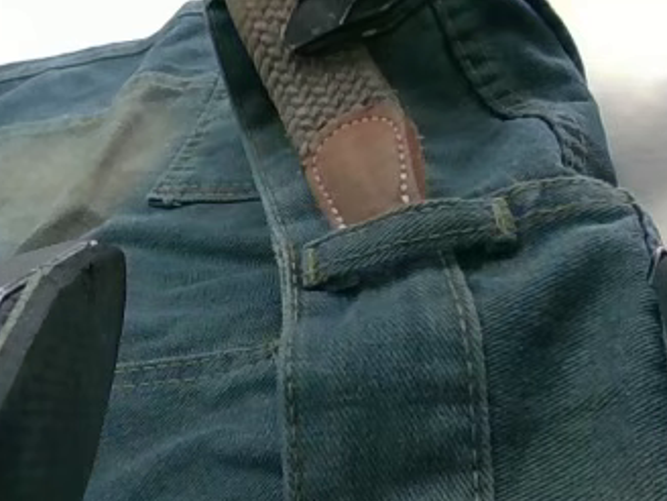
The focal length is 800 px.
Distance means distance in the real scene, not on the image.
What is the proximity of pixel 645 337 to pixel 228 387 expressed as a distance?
112mm

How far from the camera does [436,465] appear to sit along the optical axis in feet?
0.58

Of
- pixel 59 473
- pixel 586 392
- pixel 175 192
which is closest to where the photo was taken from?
pixel 59 473

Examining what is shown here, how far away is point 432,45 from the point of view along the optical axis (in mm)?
264

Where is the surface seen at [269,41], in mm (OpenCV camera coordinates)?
(-21, -67, 259)

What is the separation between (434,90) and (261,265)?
0.260 feet

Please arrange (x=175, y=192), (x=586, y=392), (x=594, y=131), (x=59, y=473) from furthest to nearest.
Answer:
(x=175, y=192) > (x=594, y=131) > (x=586, y=392) > (x=59, y=473)

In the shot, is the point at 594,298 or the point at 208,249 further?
the point at 208,249

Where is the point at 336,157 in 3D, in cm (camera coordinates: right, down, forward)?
(0.1, -2.7, 23.9)

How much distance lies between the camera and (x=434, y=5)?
26.5 cm

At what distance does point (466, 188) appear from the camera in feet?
0.74

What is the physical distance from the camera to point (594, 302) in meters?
0.19

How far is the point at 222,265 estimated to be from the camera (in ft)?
0.89

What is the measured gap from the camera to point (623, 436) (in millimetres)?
169

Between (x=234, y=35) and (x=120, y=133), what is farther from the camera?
(x=120, y=133)

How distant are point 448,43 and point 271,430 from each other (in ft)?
0.45

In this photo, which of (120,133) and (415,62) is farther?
(120,133)

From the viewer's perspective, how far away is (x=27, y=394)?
0.07m

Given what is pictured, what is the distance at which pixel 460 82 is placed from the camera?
0.844ft

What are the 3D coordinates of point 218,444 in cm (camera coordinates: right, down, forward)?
(-3.1, 5.1, 21.0)

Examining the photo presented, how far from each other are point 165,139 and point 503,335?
8.29 inches

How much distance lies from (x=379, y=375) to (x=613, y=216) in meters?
0.07
